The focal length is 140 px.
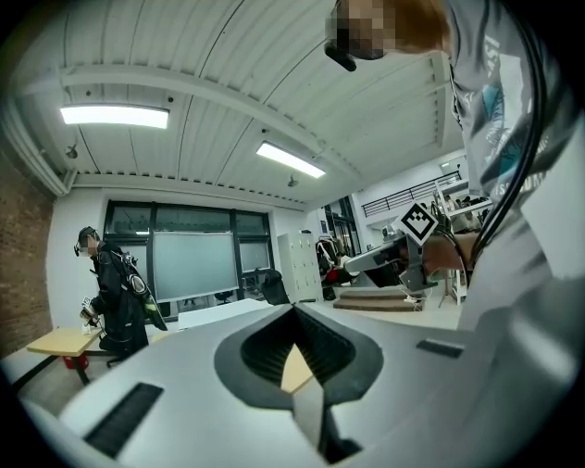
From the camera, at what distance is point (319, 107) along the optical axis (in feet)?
4.72

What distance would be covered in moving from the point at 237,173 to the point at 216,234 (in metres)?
1.43

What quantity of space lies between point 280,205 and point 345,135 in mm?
2493

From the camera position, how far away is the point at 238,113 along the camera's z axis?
1333mm

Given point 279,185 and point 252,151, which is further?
point 279,185

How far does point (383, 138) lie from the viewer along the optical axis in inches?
78.81

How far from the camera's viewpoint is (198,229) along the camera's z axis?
274.2cm

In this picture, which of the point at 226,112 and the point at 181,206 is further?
the point at 181,206

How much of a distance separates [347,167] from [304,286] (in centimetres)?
297.5

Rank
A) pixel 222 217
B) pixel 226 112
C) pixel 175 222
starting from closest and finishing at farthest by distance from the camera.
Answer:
pixel 226 112 → pixel 175 222 → pixel 222 217

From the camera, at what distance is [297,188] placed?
141.88 inches

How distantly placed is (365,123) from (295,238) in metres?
2.81

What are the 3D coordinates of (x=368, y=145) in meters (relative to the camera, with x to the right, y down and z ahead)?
(1.450, -1.699, 2.194)

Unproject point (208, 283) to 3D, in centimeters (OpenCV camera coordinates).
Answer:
(-175.8, 103.0, 258.6)

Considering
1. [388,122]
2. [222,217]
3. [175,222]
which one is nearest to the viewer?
[388,122]

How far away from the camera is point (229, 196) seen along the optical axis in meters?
2.94

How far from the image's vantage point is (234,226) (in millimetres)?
3300

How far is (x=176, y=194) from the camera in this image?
217.7 centimetres

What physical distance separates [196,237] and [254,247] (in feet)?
4.67

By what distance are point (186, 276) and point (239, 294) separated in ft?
3.96

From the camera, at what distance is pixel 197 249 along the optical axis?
259.3 centimetres

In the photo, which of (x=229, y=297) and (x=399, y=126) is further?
(x=229, y=297)

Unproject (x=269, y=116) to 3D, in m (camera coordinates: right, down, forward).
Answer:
(-0.264, -1.361, 1.321)
